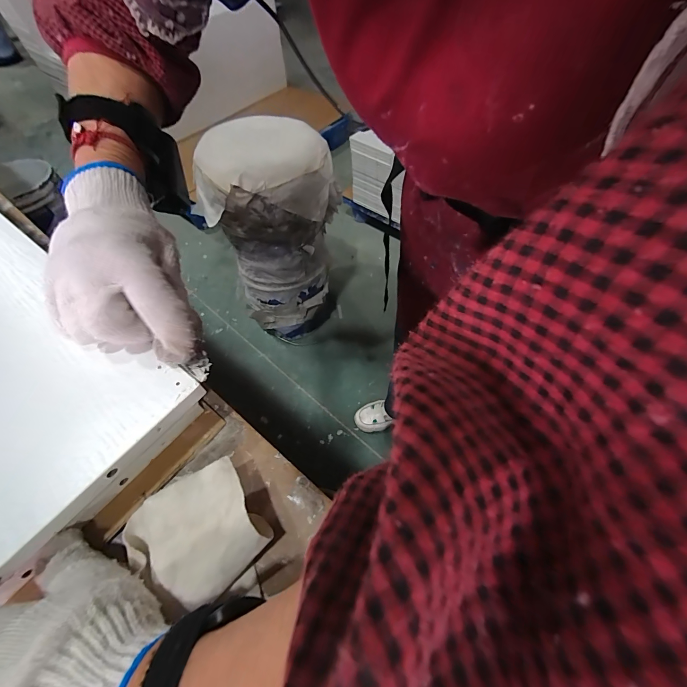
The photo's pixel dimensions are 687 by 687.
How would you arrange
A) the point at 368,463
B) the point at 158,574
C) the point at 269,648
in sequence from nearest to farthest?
the point at 269,648 → the point at 158,574 → the point at 368,463

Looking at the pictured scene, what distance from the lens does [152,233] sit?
220mm

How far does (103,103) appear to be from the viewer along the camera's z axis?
0.239m

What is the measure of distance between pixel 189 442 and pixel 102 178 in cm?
19.6

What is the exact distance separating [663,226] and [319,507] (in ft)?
0.747

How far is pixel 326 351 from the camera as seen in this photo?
120.4 cm

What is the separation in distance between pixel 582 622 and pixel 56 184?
6.002 ft

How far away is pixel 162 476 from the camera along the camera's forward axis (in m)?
0.227

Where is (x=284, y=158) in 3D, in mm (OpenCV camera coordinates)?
(-135, -425, 746)

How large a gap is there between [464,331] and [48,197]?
178.7cm

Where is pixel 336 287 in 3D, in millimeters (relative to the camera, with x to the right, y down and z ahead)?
(-29, -235, 1349)

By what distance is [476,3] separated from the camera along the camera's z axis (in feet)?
0.383

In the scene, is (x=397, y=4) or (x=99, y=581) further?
(x=99, y=581)

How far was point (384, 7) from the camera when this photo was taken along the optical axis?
0.456ft

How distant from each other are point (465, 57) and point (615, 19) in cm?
4.8

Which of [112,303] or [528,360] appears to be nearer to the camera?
[528,360]

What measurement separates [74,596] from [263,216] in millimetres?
762

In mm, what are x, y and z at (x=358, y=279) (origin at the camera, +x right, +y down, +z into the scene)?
(63, -267, 1364)

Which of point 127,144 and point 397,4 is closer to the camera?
point 397,4

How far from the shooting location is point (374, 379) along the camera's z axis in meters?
1.133

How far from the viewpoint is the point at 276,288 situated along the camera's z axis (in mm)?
1028

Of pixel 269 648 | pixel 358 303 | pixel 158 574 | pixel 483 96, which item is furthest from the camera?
pixel 358 303

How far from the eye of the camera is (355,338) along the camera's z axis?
4.038 ft
